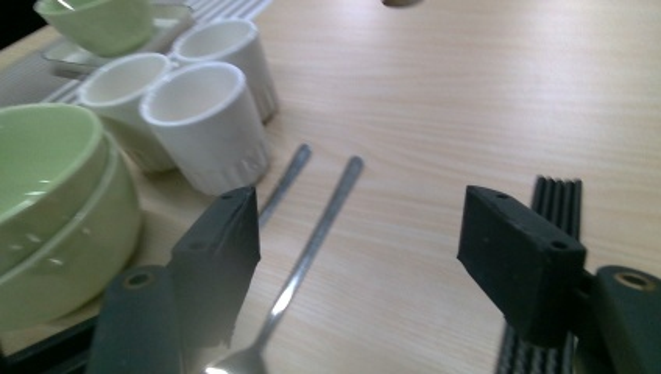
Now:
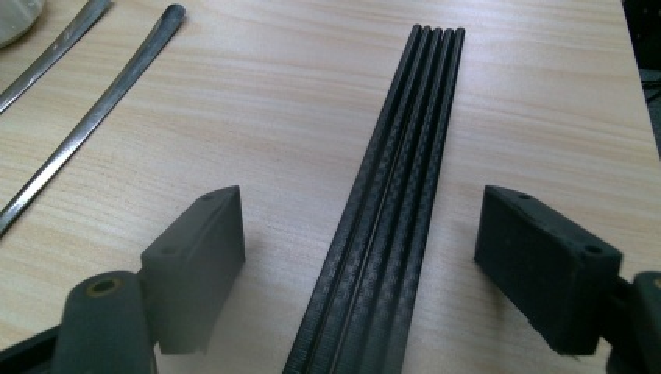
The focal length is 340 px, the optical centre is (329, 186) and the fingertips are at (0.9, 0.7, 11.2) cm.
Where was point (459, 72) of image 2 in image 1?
[581, 217]
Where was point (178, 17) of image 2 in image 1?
[358, 166]
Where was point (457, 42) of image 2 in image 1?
[576, 191]
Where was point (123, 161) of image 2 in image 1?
[340, 276]
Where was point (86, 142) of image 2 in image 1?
[314, 260]
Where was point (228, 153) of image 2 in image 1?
[411, 275]
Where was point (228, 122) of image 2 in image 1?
[407, 250]
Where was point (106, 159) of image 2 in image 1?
[329, 274]
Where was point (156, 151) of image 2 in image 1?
[361, 270]
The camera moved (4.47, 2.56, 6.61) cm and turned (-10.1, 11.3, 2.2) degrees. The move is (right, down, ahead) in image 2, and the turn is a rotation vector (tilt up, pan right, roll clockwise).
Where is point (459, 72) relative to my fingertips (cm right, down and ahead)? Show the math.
Match in image 1: (581, 217)
Lens distortion: small
Without the rotation = (581, 217) rotated by (10.1, -11.3, -2.2) degrees = (489, 149)
Disparity in y = 149 - 72 = 77 px
Pixels from centre = 149 - 186 = -37 px
Depth = (focal length × move down - pixels from centre × move ahead) / disparity = (340 × 2.56 - (-37) × 6.61) / 77 = (870.4 - (-244.57)) / 77 = 1114.97 / 77 = 14.5 cm
Right of the camera = (x - centre x) × depth / focal length = (459 - 329) × 14.5 / 340 = 5.5 cm
Down from the camera = (y - centre y) × depth / focal length = (72 - 186) × 14.5 / 340 = -4.9 cm
Offset = (right, down, depth) - fingertips = (5.5, -4.9, 14.5) - (0.9, 0.7, 11.2) = (4.6, -5.6, 3.3) cm
If I closed now, would that point be between the fingertips? no
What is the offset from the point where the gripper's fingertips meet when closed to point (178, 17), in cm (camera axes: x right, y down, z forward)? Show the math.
Match in image 1: (358, 166)
Lens distortion: small
Without the rotation = (358, 166) rotated by (10.1, -11.3, -2.2) degrees = (288, 104)
Disparity in x = 288 - 178 = 110 px
Pixels from centre = 288 - 329 = -41 px
Depth = (focal length × move right - pixels from centre × move ahead) / disparity = (340 × 4.47 - (-41) × 6.61) / 110 = (1519.8 - (-271.01)) / 110 = 1790.81 / 110 = 16.3 cm
Right of the camera = (x - centre x) × depth / focal length = (178 - 329) × 16.3 / 340 = -7.2 cm
Down from the camera = (y - centre y) × depth / focal length = (17 - 186) × 16.3 / 340 = -8.1 cm
Offset = (right, down, depth) - fingertips = (-7.2, -8.1, 16.3) - (0.9, 0.7, 11.2) = (-8.1, -8.8, 5.1) cm
If I closed now, would that point be between the fingertips? no
